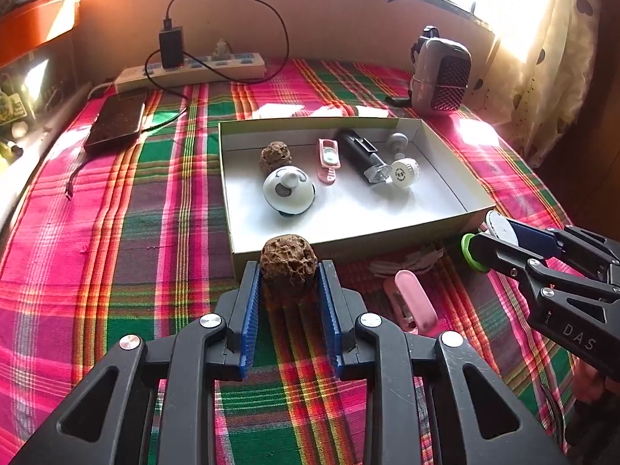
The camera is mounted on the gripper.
Q1. Would tapping the dark phone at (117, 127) from the left move it closer to the middle of the image?
A1. yes

Q2. Poking the brown wrinkled walnut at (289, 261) so it drifts away from the pink clip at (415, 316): right or left side, as the camera sees it?
A2. right

Q3. If pixel rows were numbered from the bottom of the photo upward, which of the dark phone or the brown wrinkled walnut would sit on a lower-numbered row?
A3. the brown wrinkled walnut

Q4. If the arm must stay on the far side of the brown wrinkled walnut from the dark phone, which side of the brown wrinkled walnut should it be on, left or right?
A4. right

Q5. Going from the bottom of the image toward the top, which do you get to later: the dark phone or the brown wrinkled walnut?
A5. the dark phone

Q6. Starting at the middle of the photo, does the path to the pink clip head away from or towards the left border?
A6. away from

